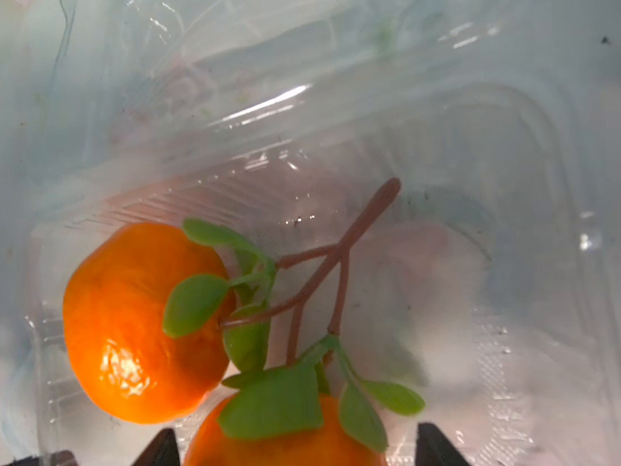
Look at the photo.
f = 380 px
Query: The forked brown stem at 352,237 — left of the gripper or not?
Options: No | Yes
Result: No
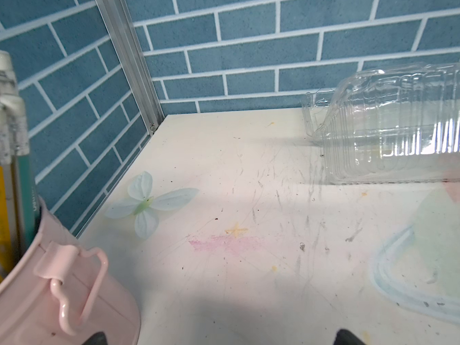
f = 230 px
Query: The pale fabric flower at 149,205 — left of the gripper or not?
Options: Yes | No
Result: Yes
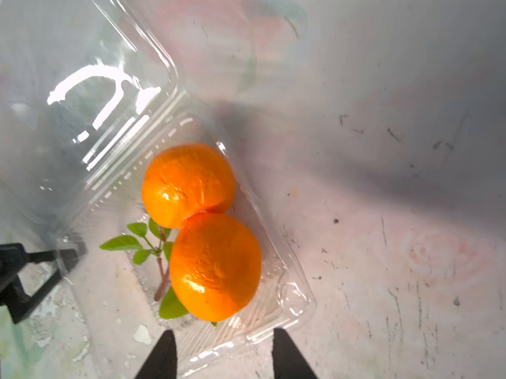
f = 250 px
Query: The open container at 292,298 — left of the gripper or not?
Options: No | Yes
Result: No
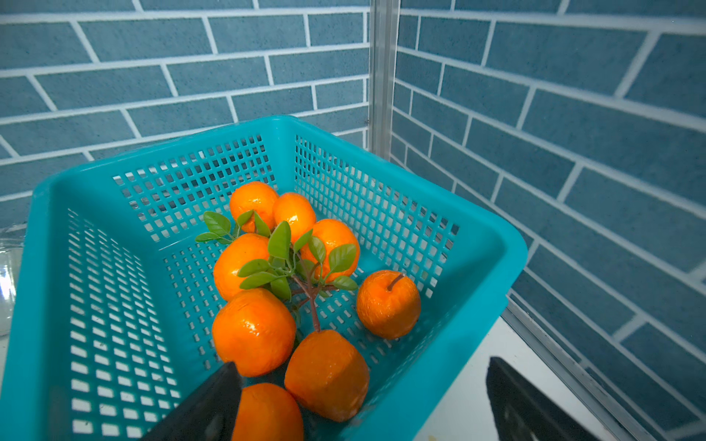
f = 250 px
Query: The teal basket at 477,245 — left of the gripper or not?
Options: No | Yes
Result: No
